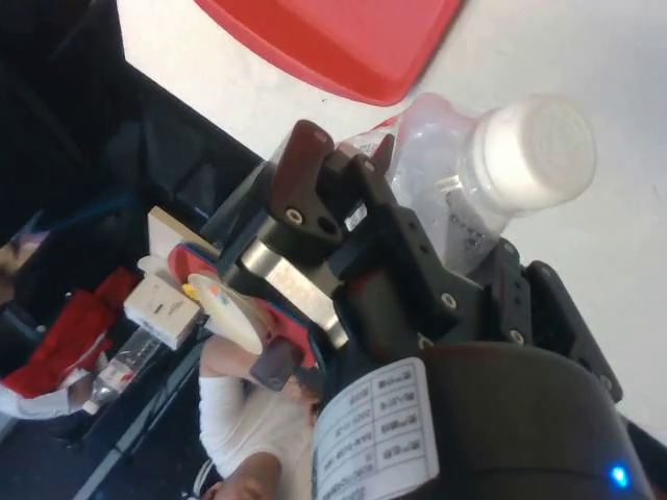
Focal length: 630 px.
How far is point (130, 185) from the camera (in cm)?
205.5
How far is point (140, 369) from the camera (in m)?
1.523
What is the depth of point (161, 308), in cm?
149.9
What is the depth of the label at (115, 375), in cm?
147.0
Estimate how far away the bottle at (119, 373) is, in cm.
146.2
